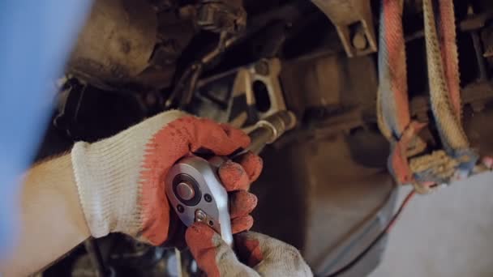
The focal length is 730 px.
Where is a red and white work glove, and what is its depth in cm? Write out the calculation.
Position in the image: (146, 168)
Endpoints: (78, 189), (258, 156)
Span in the image = √((258 - 78)² + (189 - 156)²) = 183 px
Actual span ≈ 17.0 cm
Depth = focal length · actual span / span in the image = 730 · 17.0 / 183 = 67.8 cm
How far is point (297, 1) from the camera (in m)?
0.842
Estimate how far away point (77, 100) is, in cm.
83.1
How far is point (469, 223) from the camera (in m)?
0.870
